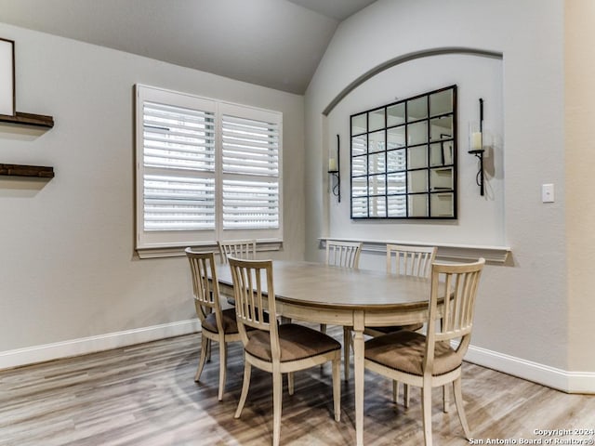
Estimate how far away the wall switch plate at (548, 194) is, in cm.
246.9
